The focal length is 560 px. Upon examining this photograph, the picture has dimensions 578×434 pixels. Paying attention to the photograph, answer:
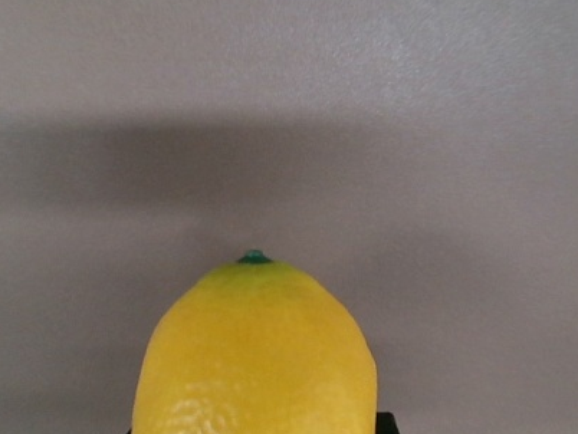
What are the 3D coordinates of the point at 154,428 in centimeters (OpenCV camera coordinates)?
(-2.9, 4.6, 11.8)

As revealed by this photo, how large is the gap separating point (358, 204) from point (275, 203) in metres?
0.029

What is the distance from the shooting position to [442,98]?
0.606 feet

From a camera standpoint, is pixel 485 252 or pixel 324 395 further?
pixel 485 252

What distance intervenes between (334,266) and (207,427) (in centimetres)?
9.4

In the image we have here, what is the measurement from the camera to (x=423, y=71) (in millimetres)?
183

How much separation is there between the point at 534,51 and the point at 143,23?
12.8 centimetres

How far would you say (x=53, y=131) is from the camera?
0.190 m

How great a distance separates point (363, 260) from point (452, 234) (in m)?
0.032

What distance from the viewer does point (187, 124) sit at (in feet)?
0.619

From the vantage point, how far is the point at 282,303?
12.7cm

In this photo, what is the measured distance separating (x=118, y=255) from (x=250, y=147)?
6.1cm

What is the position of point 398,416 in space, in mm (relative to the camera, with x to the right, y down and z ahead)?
(42, 76, 208)

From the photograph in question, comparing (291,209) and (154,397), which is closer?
(154,397)

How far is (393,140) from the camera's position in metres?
0.188

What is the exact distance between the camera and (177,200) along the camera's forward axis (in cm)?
19.4

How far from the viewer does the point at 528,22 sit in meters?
0.179

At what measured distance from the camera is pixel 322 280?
19.8 cm

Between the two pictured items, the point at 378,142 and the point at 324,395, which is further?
the point at 378,142

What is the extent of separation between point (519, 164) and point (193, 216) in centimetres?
11.3

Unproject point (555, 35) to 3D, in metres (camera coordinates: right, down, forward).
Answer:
(0.087, -0.059, 0.180)
